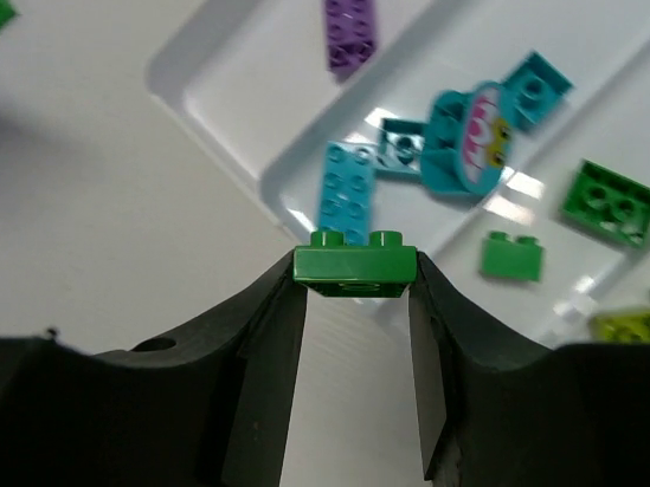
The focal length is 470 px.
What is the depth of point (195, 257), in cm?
31.4
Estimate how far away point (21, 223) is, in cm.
33.8
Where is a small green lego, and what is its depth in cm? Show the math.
Pixel: (508, 259)
Opposite edges: (482, 252), (542, 259)
Size in the image = √((542 − 482)² + (259 − 252)²) = 60 px
True size ≈ 3.2 cm
Distance from the camera = focal length × true size ÷ size in the image = 470 × 3.2 ÷ 60 = 25.1 cm
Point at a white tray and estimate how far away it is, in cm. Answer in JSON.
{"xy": [642, 25], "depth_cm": 27.7}
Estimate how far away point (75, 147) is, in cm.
33.6
